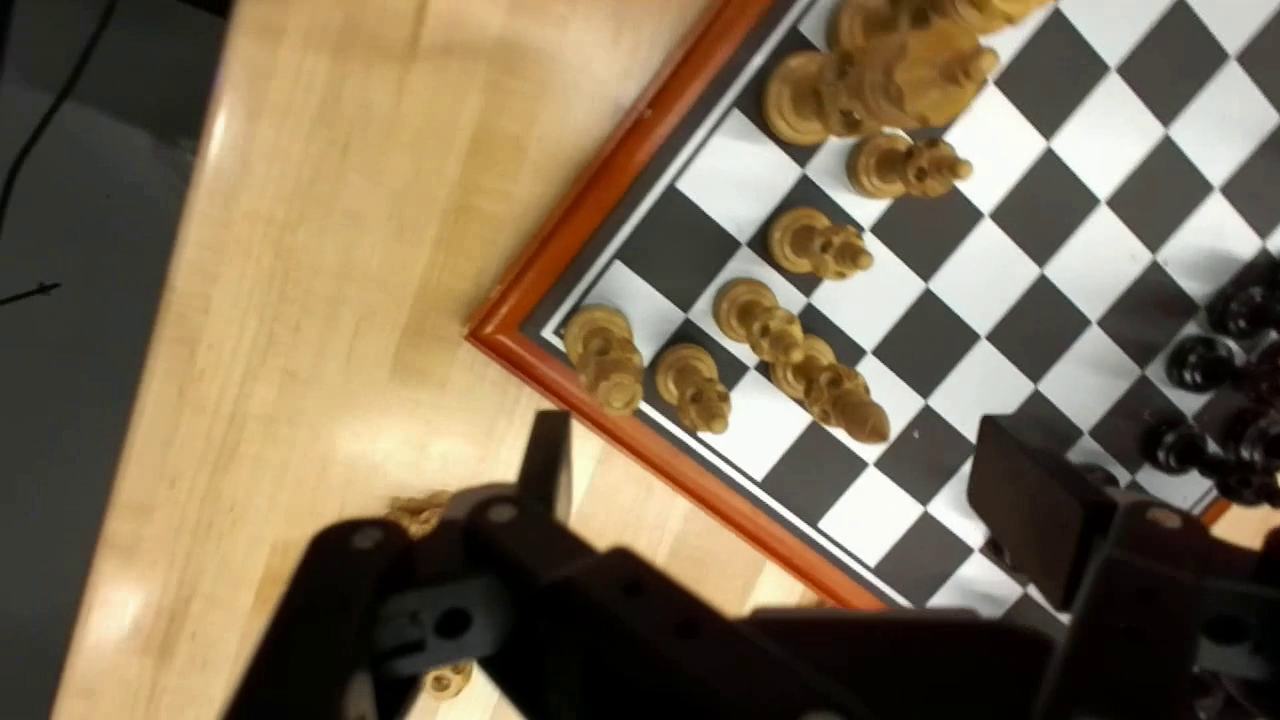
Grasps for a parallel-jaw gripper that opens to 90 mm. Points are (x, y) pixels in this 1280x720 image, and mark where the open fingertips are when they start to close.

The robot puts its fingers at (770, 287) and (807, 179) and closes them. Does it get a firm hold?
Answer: No

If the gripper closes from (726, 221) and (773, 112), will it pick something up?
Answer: No

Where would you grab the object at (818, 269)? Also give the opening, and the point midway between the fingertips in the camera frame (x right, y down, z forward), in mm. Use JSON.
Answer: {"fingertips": [[763, 247], [879, 252]], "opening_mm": 48, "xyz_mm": [72, -44, 291]}

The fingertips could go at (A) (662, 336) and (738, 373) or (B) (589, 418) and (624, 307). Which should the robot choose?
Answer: B

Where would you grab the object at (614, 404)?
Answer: [[549, 380], [667, 346]]

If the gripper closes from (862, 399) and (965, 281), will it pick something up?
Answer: No

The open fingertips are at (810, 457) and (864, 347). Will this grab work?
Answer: Yes

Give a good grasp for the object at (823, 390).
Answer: [[803, 432], [879, 371]]

